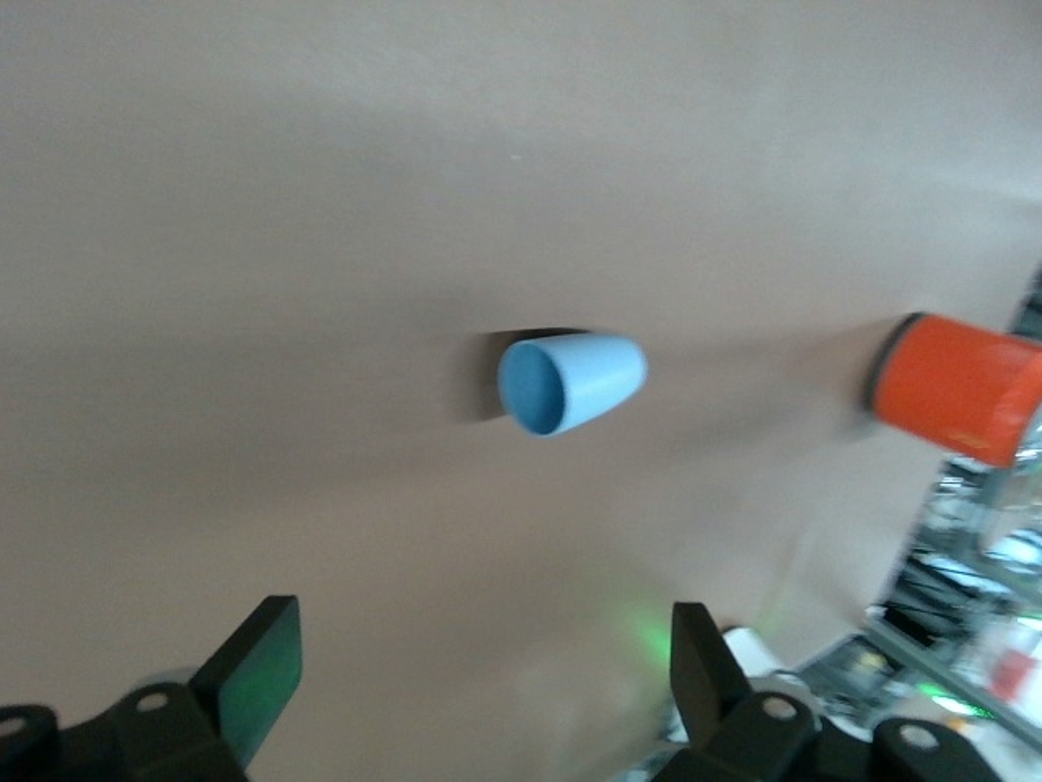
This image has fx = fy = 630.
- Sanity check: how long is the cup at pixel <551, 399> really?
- Looks like 0.122m.
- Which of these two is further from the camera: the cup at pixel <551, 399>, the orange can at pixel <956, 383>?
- The farther one is the orange can.
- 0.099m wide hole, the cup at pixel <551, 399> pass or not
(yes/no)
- Yes.
